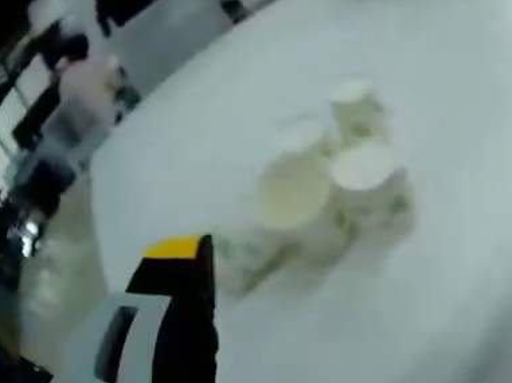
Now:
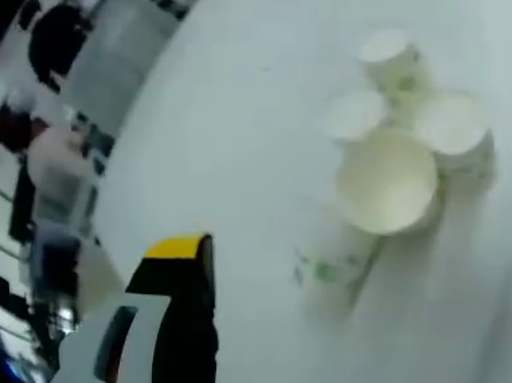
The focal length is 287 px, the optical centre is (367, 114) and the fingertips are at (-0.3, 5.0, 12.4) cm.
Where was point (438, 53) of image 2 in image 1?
[415, 116]
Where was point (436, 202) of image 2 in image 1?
[332, 229]
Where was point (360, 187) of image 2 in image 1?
[273, 191]
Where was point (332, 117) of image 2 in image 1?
[286, 134]
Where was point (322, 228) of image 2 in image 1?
[238, 217]
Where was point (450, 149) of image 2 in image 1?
[347, 185]
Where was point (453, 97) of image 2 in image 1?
[375, 144]
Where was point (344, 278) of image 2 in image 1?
[239, 260]
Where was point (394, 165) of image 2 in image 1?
[299, 182]
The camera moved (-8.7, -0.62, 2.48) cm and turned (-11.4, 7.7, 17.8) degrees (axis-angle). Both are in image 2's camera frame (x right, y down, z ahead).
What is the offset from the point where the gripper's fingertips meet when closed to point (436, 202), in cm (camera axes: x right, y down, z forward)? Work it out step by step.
Same point in image 1: (332, 229)
Lens distortion: small
Without the rotation = (332, 229) rotated by (11.4, -7.7, -17.8) degrees = (323, 180)
Parallax in x = 323 - 436 = -113 px
Pixels from centre = 323 - 367 = -44 px
Depth = (focal length * move right - pixels from centre * move ahead) / parallax = (287 * (-8.7) - (-44) * 2.48) / (-113) = (-2496.9 - (-109.12)) / (-113) = -2387.78 / (-113) = 21.1 cm
Right of the camera: about 5.4 cm
Down from the camera: about 6.9 cm
Offset = (right, down, depth) - fingertips = (5.4, 6.9, 21.1) - (-0.3, 5.0, 12.4) = (5.7, 1.9, 8.7) cm
Would closing now pinch that exact spot? no
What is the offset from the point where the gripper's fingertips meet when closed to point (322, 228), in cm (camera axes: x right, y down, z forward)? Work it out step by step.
Same point in image 1: (238, 217)
Lens distortion: too large to triangulate
Depth by eye: about 21.8 cm
Right of the camera: about -3.6 cm
Down from the camera: about 9.3 cm
Offset = (right, down, depth) - fingertips = (-3.6, 9.3, 21.8) - (-0.3, 5.0, 12.4) = (-3.3, 4.3, 9.4) cm
Would closing now pinch that exact spot? no
